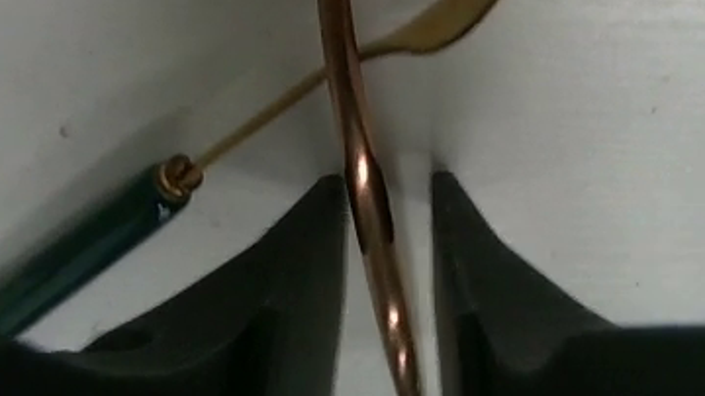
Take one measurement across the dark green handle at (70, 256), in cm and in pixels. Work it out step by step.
True size ≈ 1.0 cm
Endpoints: (57, 239), (88, 280)
Size in pixels = sqrt((88 - 57)^2 + (280 - 239)^2) = 51 px
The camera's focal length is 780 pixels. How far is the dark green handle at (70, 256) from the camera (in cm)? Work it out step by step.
Depth = focal length * true size / size in pixels = 780 * 1.0 / 51 = 15.3 cm
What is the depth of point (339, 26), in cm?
12.2
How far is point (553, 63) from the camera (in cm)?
13.1
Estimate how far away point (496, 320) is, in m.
0.08
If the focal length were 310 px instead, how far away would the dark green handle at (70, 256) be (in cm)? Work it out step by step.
Depth = focal length * true size / size in pixels = 310 * 1.0 / 51 = 6.1 cm
